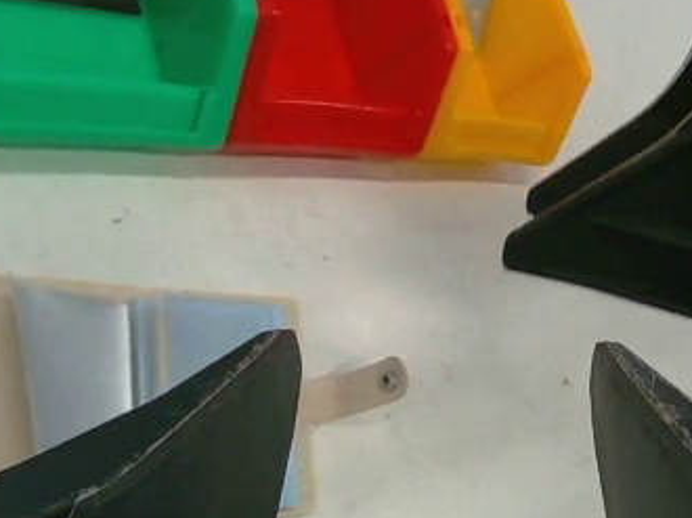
How far away from the viewer does the surface at column 374, row 70 sit?
Answer:
roughly 47.1 cm
Tell me how far into the scene the surface at column 250, row 177 sits, measured from the camera.
Answer:
roughly 43.1 cm
Please tell me the depth of the surface at column 516, row 55 as seen from the camera.
Answer:
roughly 54.2 cm
Who's farther from the camera here, the surface at column 690, row 133 or the surface at column 357, row 196?
Answer:
the surface at column 357, row 196
Give me the depth of the surface at column 349, row 265.
Answer:
roughly 44.8 cm
What's the distance to the surface at column 386, row 177 from the camera position?
Answer:
roughly 48.6 cm
